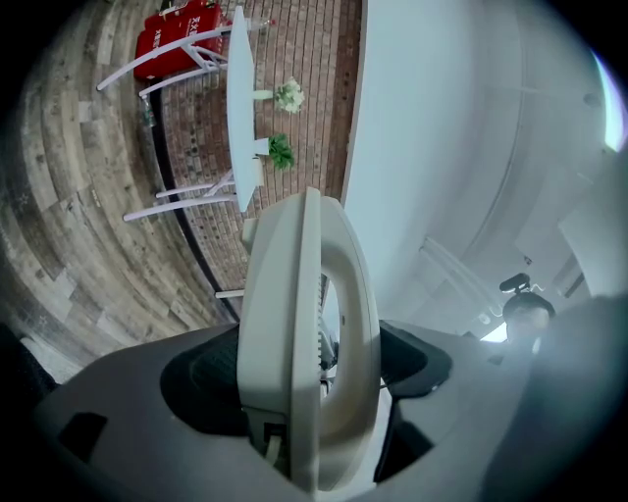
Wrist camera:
<question>Estimate, in the real 3D scene, the distance from pixel (310, 211) to pixel (206, 207). Tell me briefly.</question>
<answer>approx 1300 mm</answer>
<question>Looking at this photo, what's the depth of pixel (263, 239)? Answer in a sentence.</question>
<answer>The depth is 99 mm.</answer>
<question>How much extra depth does pixel (187, 306) have over the telephone at pixel (309, 334)? Tell me briefly. Don't guess: give "none" if it isn't shown.</question>
<answer>943 mm more distance.</answer>
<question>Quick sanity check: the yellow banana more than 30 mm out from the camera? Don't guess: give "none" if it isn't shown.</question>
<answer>none</answer>
